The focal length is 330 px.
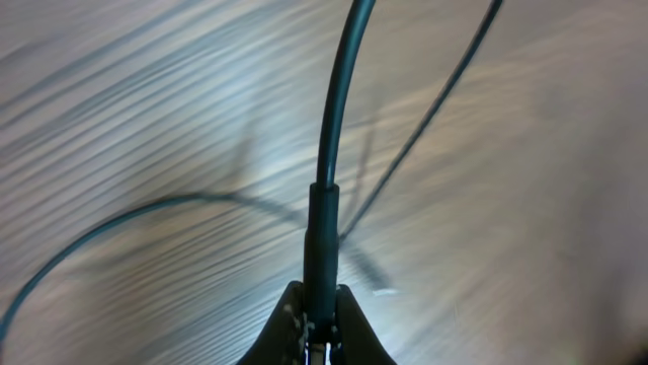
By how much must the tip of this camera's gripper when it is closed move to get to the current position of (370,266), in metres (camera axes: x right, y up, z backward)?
(0.036, -0.031, -0.163)

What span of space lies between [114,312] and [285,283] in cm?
11.0

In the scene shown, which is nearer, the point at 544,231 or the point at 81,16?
the point at 81,16

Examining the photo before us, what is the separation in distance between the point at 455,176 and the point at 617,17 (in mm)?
240

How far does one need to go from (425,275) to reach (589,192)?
0.199 meters

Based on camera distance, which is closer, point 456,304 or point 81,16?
point 81,16

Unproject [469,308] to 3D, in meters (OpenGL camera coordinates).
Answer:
(0.128, -0.111, -0.290)

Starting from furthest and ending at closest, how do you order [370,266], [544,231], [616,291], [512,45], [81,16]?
[616,291] → [544,231] → [512,45] → [370,266] → [81,16]

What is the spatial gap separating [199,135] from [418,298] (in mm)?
213

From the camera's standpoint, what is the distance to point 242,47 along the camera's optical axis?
22.0 centimetres

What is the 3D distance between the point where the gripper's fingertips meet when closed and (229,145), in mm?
153

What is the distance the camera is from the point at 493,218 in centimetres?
29.1

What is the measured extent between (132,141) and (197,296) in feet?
0.360

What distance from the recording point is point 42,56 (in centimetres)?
18.8

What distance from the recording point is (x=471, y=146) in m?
0.279

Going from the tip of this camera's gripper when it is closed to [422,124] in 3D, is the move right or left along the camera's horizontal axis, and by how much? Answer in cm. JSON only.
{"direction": "right", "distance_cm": 7.9}

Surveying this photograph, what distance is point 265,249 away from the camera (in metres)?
0.233

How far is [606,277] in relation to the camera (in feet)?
1.117

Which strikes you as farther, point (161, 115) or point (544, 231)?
point (544, 231)

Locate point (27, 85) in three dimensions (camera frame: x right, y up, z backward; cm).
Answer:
(-17.0, 5.6, -18.7)

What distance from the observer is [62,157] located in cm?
19.4

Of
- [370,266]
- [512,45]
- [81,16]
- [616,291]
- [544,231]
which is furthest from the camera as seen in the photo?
[616,291]

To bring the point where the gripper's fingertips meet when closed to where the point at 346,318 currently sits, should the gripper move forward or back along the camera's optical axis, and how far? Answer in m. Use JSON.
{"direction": "back", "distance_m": 0.024}

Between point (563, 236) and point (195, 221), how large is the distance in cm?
33.5

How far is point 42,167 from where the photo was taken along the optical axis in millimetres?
191

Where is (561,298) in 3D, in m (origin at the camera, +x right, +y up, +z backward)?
(0.235, -0.115, -0.323)

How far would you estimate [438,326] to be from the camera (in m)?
0.281
